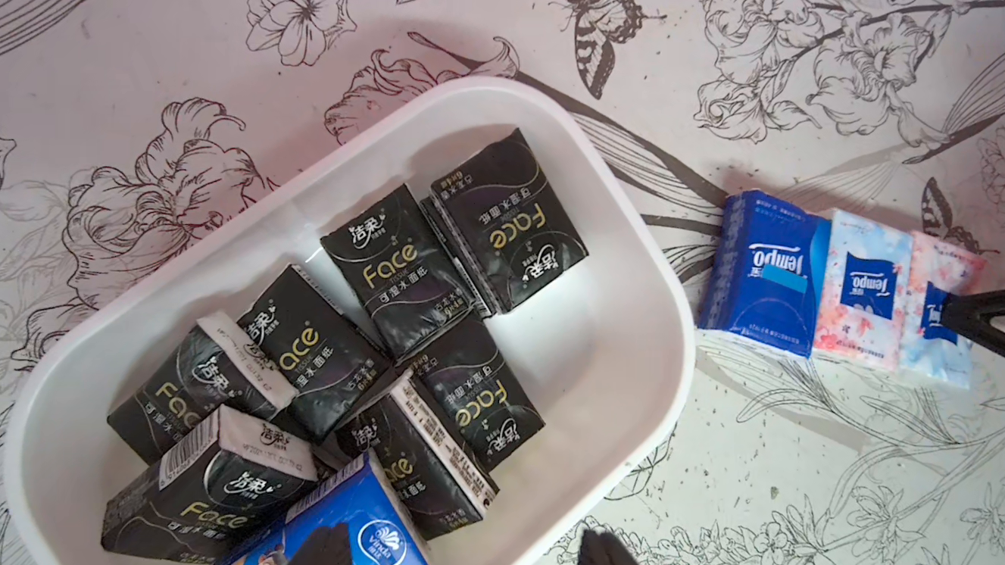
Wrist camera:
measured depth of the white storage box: 0.267 meters
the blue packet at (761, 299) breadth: 0.056 meters
